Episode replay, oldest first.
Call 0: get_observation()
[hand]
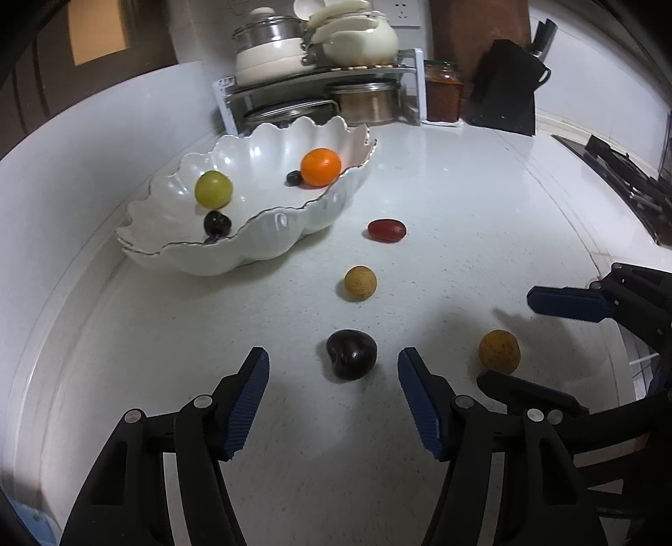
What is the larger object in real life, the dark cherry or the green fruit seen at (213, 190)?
the green fruit
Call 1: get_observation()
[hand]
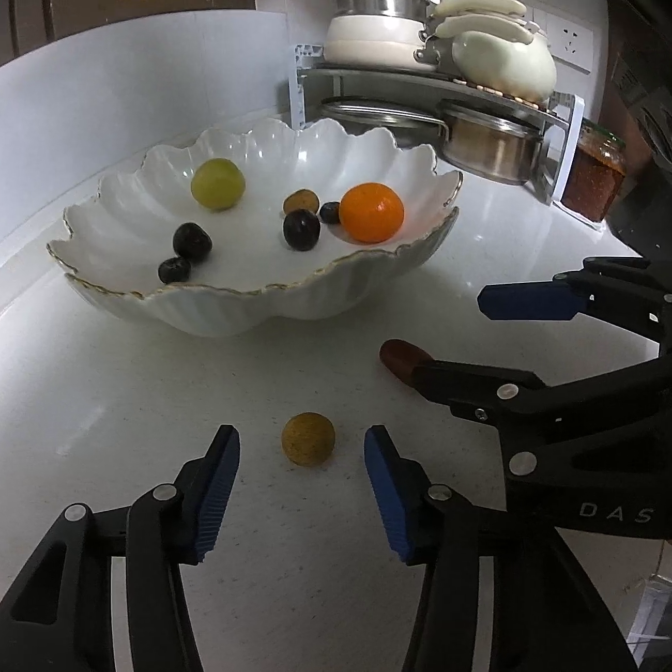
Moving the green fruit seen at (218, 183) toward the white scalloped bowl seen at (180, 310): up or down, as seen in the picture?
down
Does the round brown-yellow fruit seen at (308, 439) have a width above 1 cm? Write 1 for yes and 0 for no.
1
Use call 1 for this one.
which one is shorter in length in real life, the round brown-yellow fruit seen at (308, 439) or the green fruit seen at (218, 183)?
the round brown-yellow fruit
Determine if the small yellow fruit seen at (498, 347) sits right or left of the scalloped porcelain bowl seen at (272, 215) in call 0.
right
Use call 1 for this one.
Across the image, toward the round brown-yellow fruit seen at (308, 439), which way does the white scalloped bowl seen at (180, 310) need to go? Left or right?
right
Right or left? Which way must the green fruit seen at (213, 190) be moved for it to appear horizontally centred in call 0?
right
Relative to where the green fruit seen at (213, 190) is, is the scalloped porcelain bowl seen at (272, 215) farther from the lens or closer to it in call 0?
closer
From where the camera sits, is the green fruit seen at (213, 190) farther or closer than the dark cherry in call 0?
farther
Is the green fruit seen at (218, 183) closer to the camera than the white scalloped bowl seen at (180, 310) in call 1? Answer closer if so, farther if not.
farther
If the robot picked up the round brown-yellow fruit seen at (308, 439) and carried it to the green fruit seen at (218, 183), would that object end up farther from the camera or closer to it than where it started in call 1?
farther
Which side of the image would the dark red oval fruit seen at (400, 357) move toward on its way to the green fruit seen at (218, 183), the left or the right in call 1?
left
